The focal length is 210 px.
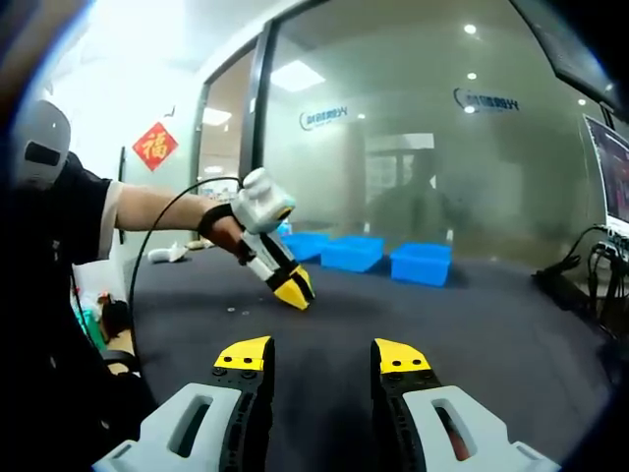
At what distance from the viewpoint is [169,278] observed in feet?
1.19

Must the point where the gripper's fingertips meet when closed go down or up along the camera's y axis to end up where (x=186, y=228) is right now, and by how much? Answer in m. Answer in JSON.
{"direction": "up", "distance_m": 0.076}

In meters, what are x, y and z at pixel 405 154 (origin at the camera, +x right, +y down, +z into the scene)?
(0.267, -0.286, 0.603)

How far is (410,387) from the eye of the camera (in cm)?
5.9

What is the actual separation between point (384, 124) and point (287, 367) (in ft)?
2.42

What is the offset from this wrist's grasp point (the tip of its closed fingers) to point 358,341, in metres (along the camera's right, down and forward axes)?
(0.026, 0.052, 0.076)

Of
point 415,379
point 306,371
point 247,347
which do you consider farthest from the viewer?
point 306,371

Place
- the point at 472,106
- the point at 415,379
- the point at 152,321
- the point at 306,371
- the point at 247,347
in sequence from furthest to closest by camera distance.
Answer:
1. the point at 472,106
2. the point at 152,321
3. the point at 306,371
4. the point at 247,347
5. the point at 415,379

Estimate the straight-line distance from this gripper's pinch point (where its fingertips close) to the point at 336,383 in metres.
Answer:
0.06

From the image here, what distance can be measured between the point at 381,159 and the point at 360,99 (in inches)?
10.48

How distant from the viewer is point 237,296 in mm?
311

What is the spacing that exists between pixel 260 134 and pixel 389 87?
697 millimetres

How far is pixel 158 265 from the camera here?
1.488 feet

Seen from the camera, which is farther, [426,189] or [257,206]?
[426,189]

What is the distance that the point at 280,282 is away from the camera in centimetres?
26.2

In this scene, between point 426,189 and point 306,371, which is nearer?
point 306,371

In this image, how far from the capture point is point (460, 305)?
0.26 metres

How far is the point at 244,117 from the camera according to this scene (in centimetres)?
96.0

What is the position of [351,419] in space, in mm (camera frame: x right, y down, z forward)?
(19, 124, 105)

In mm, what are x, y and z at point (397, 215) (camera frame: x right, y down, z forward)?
(244, -87, 657)

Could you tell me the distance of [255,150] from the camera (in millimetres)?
973

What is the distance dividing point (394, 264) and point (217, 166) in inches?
60.93

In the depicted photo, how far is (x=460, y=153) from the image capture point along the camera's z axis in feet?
1.63

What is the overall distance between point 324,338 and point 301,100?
96.8 cm

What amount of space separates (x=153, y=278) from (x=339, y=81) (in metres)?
0.94

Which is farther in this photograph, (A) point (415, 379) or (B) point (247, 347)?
(B) point (247, 347)

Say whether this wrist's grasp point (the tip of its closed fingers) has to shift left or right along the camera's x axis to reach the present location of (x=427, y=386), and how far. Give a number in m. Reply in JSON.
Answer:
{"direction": "right", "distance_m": 0.028}
